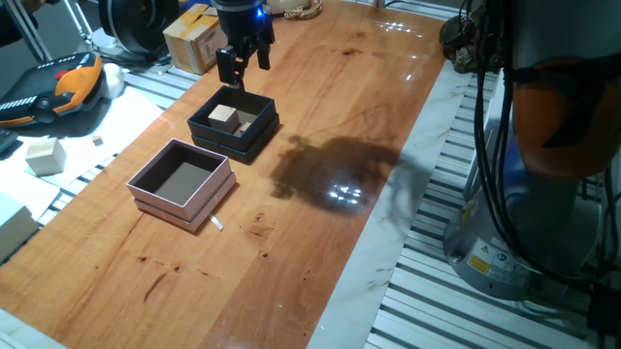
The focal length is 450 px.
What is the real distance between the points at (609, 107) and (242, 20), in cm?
51.3
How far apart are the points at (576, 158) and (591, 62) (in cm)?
10.2
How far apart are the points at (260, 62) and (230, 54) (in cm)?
13.8
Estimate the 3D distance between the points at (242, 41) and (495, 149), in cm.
44.7
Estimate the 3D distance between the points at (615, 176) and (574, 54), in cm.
15.4
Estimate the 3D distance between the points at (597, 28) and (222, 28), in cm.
52.6
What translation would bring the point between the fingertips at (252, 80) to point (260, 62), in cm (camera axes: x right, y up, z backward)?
1.3, 3.9, -1.8
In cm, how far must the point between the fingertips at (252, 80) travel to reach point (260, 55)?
5.1
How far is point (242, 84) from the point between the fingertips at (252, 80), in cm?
5.5
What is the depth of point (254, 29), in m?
0.725
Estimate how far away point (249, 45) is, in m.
0.753
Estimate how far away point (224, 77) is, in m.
0.758
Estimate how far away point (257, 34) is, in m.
0.770
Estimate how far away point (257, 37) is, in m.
0.767
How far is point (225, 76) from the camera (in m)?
0.759
